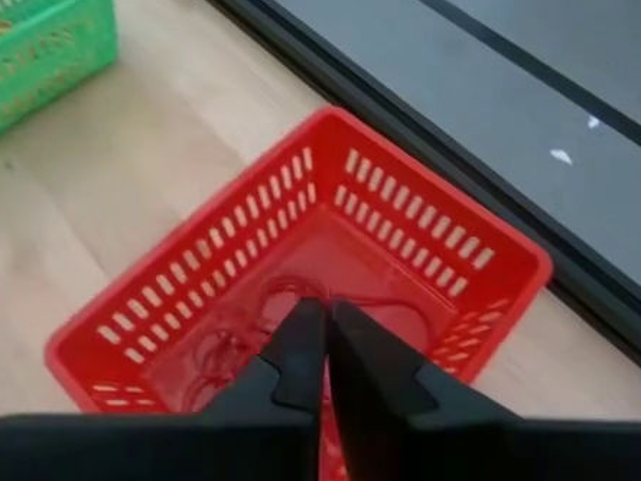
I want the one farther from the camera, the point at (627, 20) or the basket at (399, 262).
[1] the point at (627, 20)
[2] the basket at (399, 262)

1

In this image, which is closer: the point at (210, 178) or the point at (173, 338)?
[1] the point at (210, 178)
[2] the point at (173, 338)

2

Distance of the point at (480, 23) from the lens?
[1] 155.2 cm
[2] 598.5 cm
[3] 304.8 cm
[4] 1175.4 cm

1

